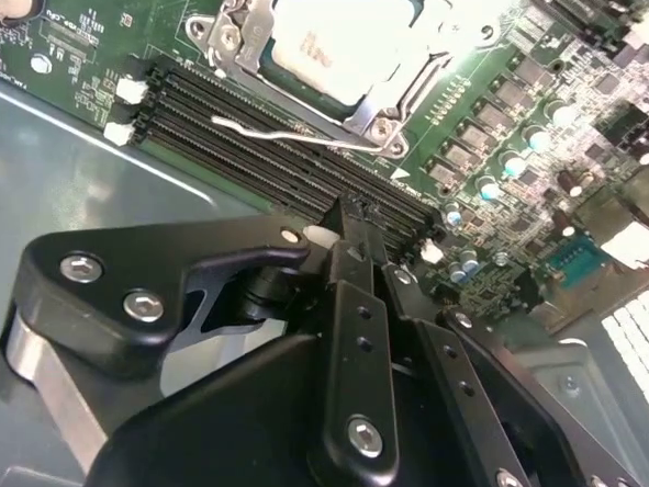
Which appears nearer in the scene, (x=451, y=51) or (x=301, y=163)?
(x=451, y=51)

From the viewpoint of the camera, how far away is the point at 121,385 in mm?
67

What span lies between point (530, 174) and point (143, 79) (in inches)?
6.59

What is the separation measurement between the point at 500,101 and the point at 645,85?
0.055 m

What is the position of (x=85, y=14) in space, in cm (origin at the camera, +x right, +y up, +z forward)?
(-9.2, 8.8, 16.5)

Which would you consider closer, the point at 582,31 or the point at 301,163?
the point at 582,31

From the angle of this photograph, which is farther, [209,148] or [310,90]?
[209,148]

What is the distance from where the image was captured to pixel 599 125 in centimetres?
18.0

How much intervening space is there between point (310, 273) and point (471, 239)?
13.5cm

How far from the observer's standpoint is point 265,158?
0.647 feet

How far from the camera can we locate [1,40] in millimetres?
173

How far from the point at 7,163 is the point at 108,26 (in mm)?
75

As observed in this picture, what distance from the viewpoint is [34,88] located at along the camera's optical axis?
0.604ft

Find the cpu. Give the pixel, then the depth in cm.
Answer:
[342, 34], 15.8 cm

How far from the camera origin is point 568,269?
0.218 metres

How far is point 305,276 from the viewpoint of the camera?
4.34 inches

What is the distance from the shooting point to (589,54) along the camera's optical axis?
164 millimetres

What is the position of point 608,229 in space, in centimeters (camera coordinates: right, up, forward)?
(12.1, 0.6, 18.4)
